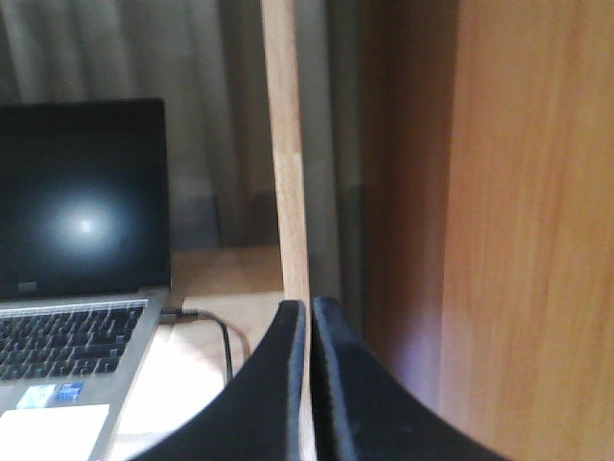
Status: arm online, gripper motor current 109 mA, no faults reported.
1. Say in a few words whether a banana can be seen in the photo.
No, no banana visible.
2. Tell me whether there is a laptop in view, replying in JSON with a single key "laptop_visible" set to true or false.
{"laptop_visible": true}
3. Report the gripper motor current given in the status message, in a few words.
109 mA
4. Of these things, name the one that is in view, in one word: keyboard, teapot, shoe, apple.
Keyboard
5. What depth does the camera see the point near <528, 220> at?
roughly 312 millimeters
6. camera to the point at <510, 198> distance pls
roughly 328 millimeters
